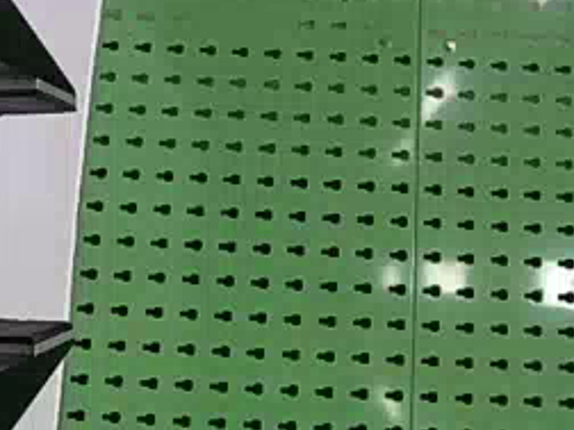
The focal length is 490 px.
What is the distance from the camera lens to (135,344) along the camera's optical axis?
700mm

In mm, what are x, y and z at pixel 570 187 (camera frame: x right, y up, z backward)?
(427, 41, -741)

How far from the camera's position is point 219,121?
743 mm

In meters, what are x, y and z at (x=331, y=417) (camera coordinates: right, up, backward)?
(0.063, -0.287, -0.695)

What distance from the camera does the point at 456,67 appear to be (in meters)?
0.76

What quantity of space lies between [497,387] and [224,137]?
21.26 inches

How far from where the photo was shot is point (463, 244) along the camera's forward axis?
72.8cm

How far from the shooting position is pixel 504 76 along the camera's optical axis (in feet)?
2.50

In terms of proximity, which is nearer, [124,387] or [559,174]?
[124,387]

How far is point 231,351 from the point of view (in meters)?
0.70

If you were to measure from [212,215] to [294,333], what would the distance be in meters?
0.21

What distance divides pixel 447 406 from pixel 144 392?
1.415 ft

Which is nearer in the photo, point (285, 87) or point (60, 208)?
point (60, 208)

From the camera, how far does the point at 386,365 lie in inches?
27.76

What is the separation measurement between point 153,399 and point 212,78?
0.48m

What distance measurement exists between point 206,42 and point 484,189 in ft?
1.57

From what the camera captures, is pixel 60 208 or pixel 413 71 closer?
pixel 60 208

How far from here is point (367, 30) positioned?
76.9 centimetres

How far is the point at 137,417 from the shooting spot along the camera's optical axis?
691mm

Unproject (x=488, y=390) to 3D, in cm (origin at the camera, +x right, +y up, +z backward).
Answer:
(28.9, -25.1, -70.5)

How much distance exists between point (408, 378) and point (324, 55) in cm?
49.9
